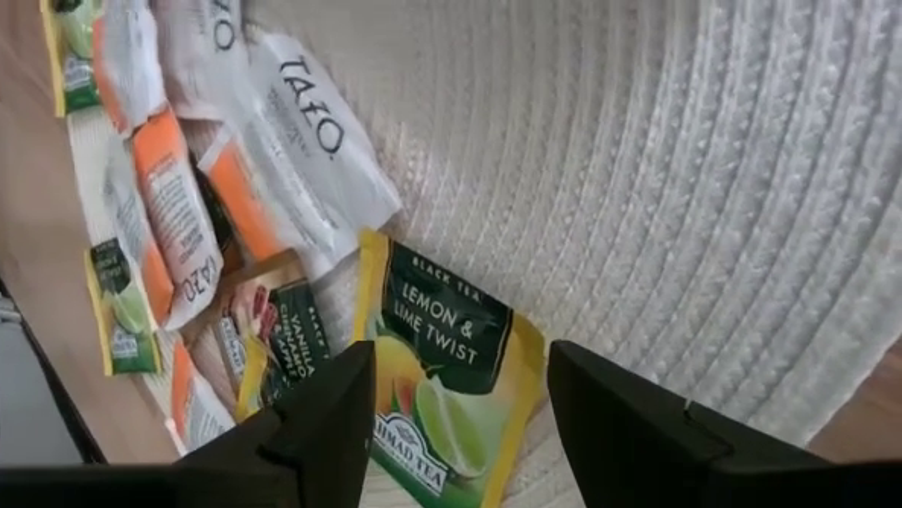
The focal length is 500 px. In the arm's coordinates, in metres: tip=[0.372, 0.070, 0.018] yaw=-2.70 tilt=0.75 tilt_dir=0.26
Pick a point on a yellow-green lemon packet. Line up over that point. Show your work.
Yellow-green lemon packet: pixel (438, 379)
Where the gripper would land: (508, 344)
Offset right in the picture ≈ -0.020 m
Offset up in the picture ≈ -0.014 m
Picture right, in the arm's axes = (cos(yaw), sin(yaw)) = (cos(-2.70), sin(-2.70)) = (-0.904, -0.427)
Picture up, in the arm's axes = (-sin(yaw), cos(yaw)) = (0.427, -0.904)
Move = offset right × picture right + offset up × picture up = -0.020 × (-0.904, -0.427) + (-0.014) × (0.427, -0.904) = (0.012, 0.021) m
Goal = tip + move = (0.372, 0.070) + (0.012, 0.021) = (0.384, 0.091) m
Length of the move = √(0.012² + 0.021²) = 0.024 m
Already lined up (within 0.02 m)? 0.024 ≥ 0.02, so no
